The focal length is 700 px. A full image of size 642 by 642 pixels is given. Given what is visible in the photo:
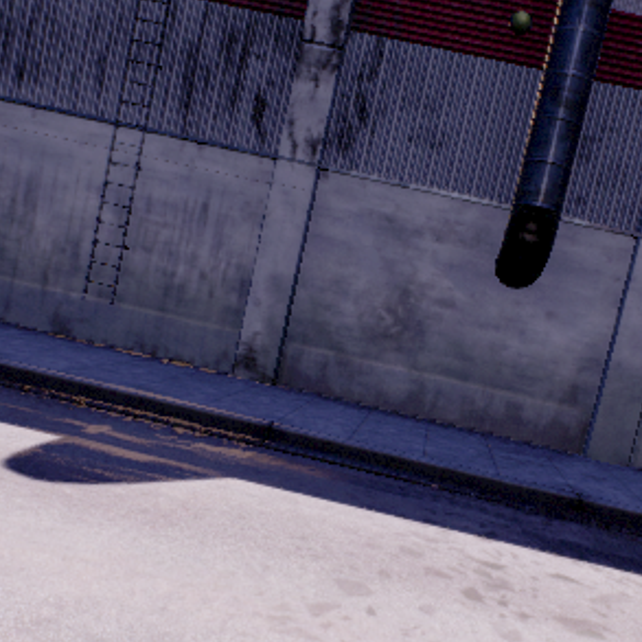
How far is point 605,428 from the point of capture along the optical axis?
14.5 meters

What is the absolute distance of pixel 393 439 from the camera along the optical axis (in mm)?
12197

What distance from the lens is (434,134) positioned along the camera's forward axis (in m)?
15.4

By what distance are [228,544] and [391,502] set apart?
10.1 ft

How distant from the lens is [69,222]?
55.1 feet

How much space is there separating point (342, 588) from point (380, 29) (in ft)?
42.3

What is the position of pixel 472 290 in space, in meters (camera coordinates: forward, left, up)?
(15.22, -3.38, 0.63)

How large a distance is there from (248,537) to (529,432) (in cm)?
971

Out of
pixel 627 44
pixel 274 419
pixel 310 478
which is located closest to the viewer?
pixel 310 478

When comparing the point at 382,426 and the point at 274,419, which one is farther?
the point at 382,426

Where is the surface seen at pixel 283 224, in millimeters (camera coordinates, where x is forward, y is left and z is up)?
(15731, 728, 2050)

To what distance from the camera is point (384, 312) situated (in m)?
15.6

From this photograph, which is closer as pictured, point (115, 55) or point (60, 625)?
point (60, 625)

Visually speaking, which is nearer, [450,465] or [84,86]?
[450,465]

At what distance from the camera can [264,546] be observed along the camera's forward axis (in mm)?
6720

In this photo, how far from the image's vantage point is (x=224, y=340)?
1618cm

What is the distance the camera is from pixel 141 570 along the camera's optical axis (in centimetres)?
572

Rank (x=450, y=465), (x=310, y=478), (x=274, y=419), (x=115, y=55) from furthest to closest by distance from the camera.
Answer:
(x=115, y=55)
(x=274, y=419)
(x=450, y=465)
(x=310, y=478)

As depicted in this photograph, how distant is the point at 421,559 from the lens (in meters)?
7.14

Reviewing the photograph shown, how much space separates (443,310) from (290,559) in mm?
9648

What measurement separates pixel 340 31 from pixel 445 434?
8.86 meters

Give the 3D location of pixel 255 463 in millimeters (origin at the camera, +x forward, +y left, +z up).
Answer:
(9772, 868, -2010)

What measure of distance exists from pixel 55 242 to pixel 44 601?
1308 centimetres
